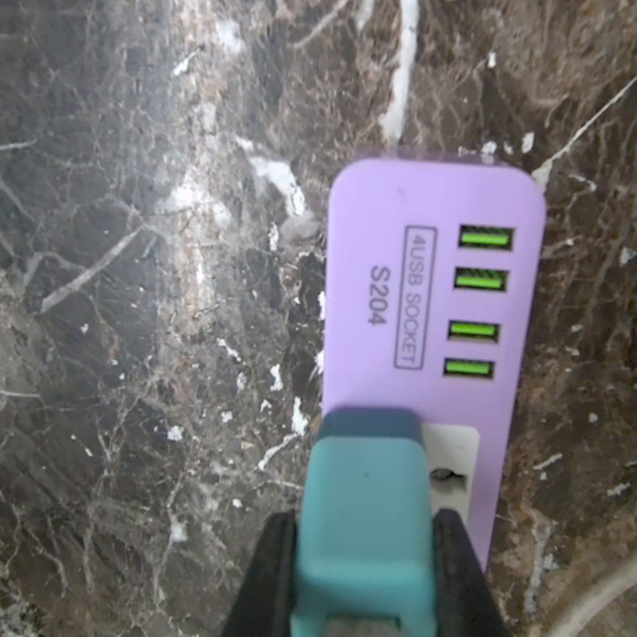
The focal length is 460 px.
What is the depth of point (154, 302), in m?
0.14
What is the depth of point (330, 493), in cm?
8.2
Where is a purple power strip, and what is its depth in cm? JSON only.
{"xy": [401, 206], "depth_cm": 10.0}
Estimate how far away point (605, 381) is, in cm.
14.6
